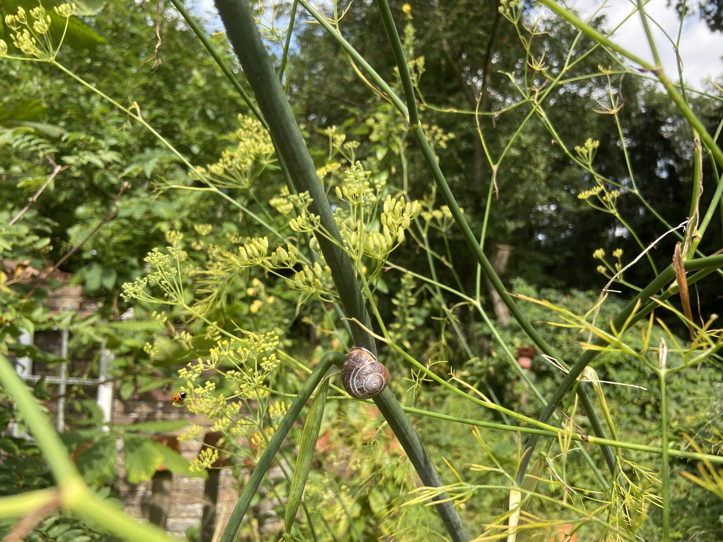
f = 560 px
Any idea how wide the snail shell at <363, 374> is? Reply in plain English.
I'd estimate 2.6 centimetres.
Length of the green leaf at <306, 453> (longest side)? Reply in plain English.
7.9 centimetres.
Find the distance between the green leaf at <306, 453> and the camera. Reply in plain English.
27.4 centimetres from the camera.
